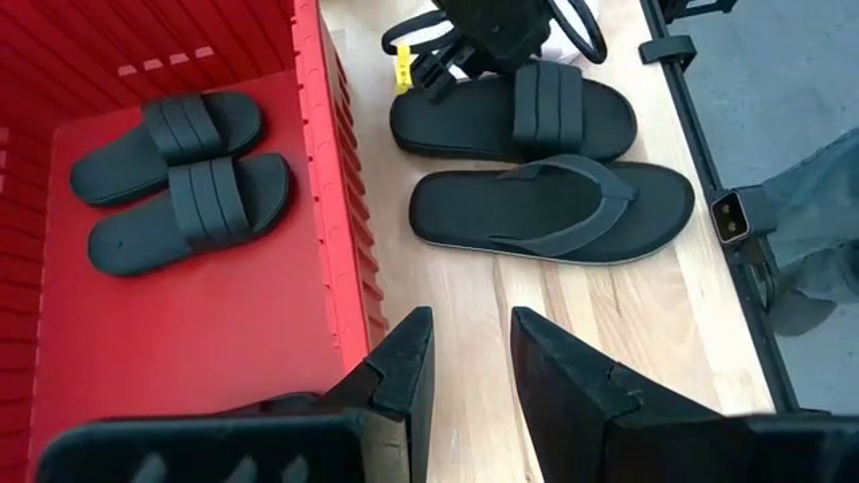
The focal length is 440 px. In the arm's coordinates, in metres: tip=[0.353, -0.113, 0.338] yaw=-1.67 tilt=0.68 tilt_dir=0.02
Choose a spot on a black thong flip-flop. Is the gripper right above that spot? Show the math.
Black thong flip-flop: pixel (571, 209)
Where the gripper would land: (478, 376)
Gap right in the picture ≈ 0.098 m
Gap up in the picture ≈ 0.157 m
Picture right, in the arm's axes = (cos(yaw), sin(yaw)) = (cos(-1.67), sin(-1.67)) = (-0.099, -0.995)
Picture up, in the arm's axes = (-sin(yaw), cos(yaw)) = (0.995, -0.099)
Move = gap right × picture right + gap up × picture up = 0.098 × (-0.099, -0.995) + 0.157 × (0.995, -0.099) = (0.147, -0.113) m
Goal = tip + move = (0.353, -0.113) + (0.147, -0.113) = (0.500, -0.226) m
Distance to move = √(0.147² + (-0.113)²) = 0.185 m
Lined up (within 0.02 m)? 0.185 ≥ 0.02, so no
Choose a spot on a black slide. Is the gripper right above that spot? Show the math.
Black slide: pixel (544, 113)
Where the gripper would land: (478, 376)
Gap right in the picture ≈ 0.078 m
Gap up in the picture ≈ 0.259 m
Picture right, in the arm's axes = (cos(yaw), sin(yaw)) = (cos(-1.67), sin(-1.67)) = (-0.099, -0.995)
Picture up, in the arm's axes = (-sin(yaw), cos(yaw)) = (0.995, -0.099)
Move = gap right × picture right + gap up × picture up = 0.078 × (-0.099, -0.995) + 0.259 × (0.995, -0.099) = (0.250, -0.103) m
Goal = tip + move = (0.353, -0.113) + (0.250, -0.103) = (0.603, -0.216) m
Distance to move = √(0.250² + (-0.103)²) = 0.270 m
Lined up (within 0.02 m)? 0.270 ≥ 0.02, so no
